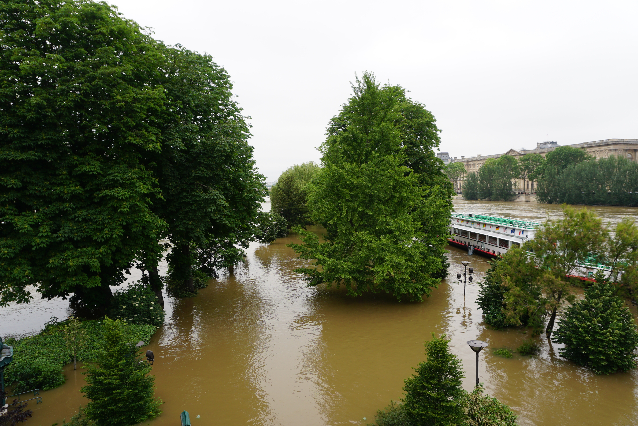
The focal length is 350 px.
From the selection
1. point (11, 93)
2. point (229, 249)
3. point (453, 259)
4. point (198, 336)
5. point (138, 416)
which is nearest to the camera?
point (138, 416)

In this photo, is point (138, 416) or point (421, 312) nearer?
point (138, 416)

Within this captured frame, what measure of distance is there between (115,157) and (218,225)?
20.4ft

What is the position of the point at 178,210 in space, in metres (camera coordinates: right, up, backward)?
(-6.64, 0.10, -16.56)

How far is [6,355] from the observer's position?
9.20 meters

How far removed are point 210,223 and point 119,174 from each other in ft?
16.7

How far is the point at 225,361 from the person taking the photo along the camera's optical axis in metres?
13.3

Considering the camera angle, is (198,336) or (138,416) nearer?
(138,416)

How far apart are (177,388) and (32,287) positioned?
19768mm

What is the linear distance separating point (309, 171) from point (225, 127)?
122ft

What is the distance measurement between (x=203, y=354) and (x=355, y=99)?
1467cm

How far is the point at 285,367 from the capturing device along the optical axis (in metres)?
12.8

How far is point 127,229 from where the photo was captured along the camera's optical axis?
1384cm

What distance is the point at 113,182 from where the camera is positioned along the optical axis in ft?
42.9

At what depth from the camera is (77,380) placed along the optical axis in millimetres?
11555

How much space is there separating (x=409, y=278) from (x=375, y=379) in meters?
7.38

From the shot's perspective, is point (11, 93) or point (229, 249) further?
point (229, 249)

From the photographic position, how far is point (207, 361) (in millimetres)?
13305

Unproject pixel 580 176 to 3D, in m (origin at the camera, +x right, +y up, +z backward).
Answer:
(57.42, 7.91, -76.94)

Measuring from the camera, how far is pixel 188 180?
16.3 metres

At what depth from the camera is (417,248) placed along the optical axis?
58.9 feet

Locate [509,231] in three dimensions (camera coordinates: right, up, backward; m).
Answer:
(17.45, -1.67, -32.19)

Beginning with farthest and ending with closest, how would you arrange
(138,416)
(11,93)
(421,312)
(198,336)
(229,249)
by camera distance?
(229,249)
(421,312)
(198,336)
(11,93)
(138,416)
